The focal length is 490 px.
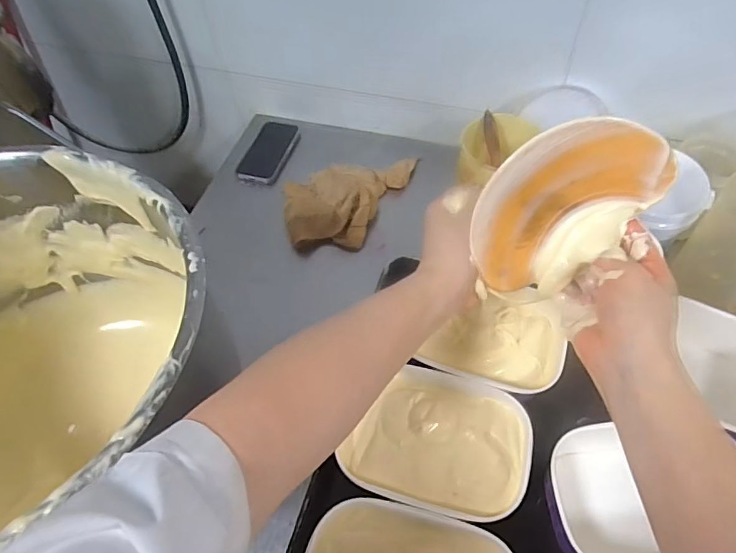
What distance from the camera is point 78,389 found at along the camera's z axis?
609 mm

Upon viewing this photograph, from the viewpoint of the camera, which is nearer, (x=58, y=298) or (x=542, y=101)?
(x=58, y=298)

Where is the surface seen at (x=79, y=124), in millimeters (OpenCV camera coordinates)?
(-625, -328, 1107)

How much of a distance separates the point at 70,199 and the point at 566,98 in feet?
2.28

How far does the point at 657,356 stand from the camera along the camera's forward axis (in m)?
0.30

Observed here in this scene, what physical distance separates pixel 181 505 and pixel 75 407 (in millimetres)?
479

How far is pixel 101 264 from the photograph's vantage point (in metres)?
0.58

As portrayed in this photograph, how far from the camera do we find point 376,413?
444mm

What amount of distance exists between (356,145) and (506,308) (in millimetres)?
542

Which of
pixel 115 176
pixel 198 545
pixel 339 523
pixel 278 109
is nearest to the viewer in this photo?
pixel 198 545

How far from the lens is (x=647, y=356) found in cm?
30.0

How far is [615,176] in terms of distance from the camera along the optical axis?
0.35m

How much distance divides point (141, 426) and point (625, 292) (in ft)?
1.07

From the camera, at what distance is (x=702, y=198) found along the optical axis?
592 millimetres

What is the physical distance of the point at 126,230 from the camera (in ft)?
1.73

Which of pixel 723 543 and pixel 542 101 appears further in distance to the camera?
pixel 542 101

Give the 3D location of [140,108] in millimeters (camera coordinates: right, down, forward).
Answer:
(-496, -365, 1110)

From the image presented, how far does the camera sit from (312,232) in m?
0.79

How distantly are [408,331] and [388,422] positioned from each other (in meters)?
0.13

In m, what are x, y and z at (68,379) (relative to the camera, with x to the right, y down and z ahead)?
(-0.360, 0.125, 0.601)

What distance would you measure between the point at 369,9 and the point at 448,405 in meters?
0.74

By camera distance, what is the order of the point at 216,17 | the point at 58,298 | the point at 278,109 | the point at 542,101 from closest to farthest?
the point at 58,298
the point at 542,101
the point at 216,17
the point at 278,109
